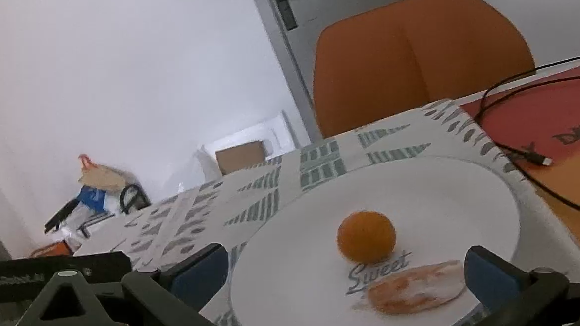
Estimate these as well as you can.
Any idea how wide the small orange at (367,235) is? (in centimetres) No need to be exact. about 4 cm
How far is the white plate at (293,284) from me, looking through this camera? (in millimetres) about 268 mm
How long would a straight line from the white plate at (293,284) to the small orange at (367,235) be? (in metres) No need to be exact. about 0.07 m
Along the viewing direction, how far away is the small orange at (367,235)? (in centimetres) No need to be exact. about 26 cm
